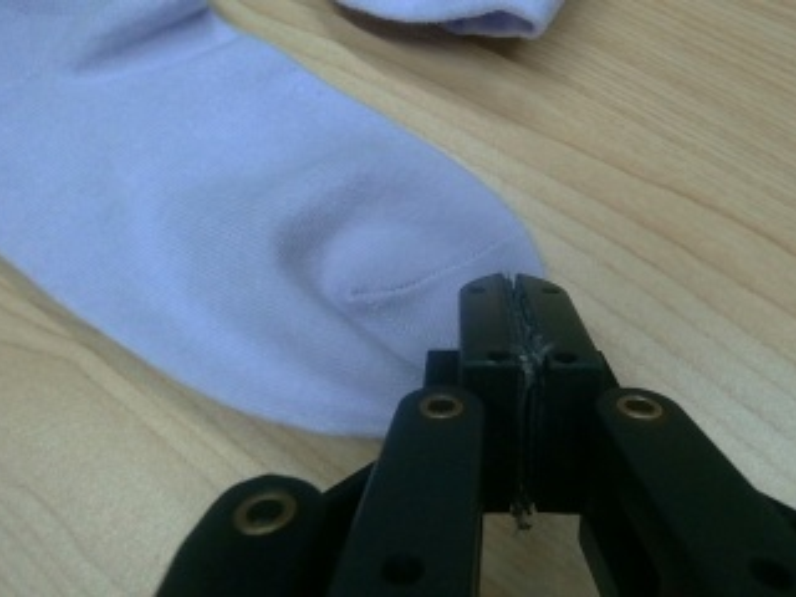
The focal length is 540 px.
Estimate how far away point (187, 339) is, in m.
0.112
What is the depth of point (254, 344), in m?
0.112
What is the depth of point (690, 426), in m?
0.066
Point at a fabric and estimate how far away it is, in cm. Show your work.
Position in the image: (180, 210)
Endpoints: (115, 340), (295, 62)
Size in pixels = sqrt((295 - 115)^2 + (340 - 62)^2) = 331 px
Real size: about 8.2 cm
Depth = focal length * real size / size in pixels = 540 * 8.2 / 331 = 13.4 cm
